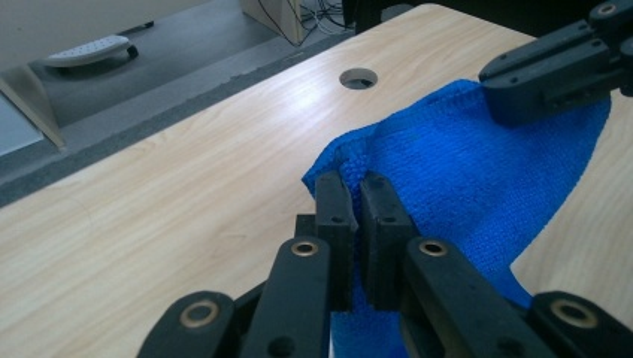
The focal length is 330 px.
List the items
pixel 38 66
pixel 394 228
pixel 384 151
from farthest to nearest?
pixel 38 66, pixel 384 151, pixel 394 228

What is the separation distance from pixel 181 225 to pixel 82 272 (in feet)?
0.278

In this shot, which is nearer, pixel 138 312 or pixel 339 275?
pixel 339 275

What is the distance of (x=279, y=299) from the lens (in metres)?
0.056

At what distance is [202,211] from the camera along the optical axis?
30.0 centimetres

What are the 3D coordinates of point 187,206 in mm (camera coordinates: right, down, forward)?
(-122, 26, 304)

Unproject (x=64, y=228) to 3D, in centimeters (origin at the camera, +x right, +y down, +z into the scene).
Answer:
(-23.3, 4.6, 29.7)

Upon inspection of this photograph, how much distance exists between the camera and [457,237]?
0.381ft

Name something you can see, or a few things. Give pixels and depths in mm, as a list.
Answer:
- cloth (448, 172): 112 mm

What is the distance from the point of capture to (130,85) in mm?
1478

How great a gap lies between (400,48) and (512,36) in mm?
164

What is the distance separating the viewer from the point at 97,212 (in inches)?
12.08

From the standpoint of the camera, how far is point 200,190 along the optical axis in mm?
317

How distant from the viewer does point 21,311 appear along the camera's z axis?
25.0 centimetres

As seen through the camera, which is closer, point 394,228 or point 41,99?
point 394,228

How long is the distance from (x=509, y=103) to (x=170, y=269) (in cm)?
26.1

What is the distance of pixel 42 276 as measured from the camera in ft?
0.878

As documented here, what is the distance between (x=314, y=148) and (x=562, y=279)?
0.780 ft
